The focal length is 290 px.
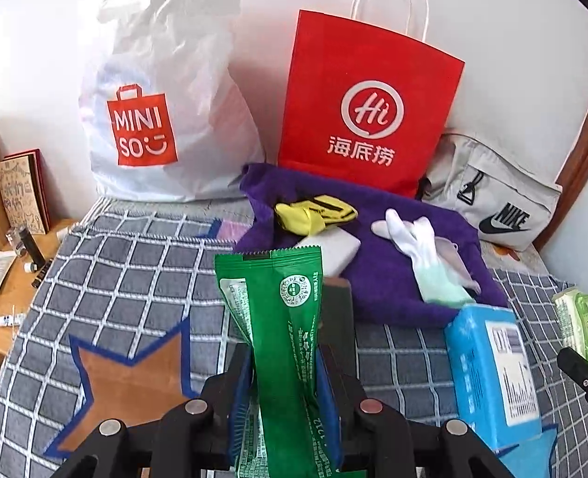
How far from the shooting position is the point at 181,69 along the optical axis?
9.18 inches

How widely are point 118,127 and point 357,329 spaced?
35.0 centimetres

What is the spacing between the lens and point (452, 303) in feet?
0.935

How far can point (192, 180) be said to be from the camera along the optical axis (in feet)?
1.107

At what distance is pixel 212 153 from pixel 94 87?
0.172 meters

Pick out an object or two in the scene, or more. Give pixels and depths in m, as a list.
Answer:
- white MINISO bag (156, 109): 0.253 m
- red paper bag (361, 109): 0.345 m
- yellow cloth (315, 217): 0.303 m
- grey Nike bag (492, 198): 0.404 m
- blue pack (490, 366): 0.206 m
- white sponge (333, 247): 0.311 m

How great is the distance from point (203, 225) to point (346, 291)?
0.665ft

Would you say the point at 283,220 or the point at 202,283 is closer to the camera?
the point at 202,283

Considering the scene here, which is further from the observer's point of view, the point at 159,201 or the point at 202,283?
the point at 159,201

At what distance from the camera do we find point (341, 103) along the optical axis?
0.342m

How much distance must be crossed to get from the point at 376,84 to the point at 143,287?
36.5cm

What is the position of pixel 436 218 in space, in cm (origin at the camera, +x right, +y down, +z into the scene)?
(22.9, -4.0, 42.5)

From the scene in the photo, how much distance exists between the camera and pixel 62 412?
6.01 inches

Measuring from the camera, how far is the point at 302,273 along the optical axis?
11.7 cm

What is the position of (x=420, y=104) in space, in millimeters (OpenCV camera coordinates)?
(170, -187, 332)

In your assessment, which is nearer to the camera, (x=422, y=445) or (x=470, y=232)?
(x=422, y=445)

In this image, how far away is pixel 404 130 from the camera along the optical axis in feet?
1.184

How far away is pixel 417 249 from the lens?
0.338m
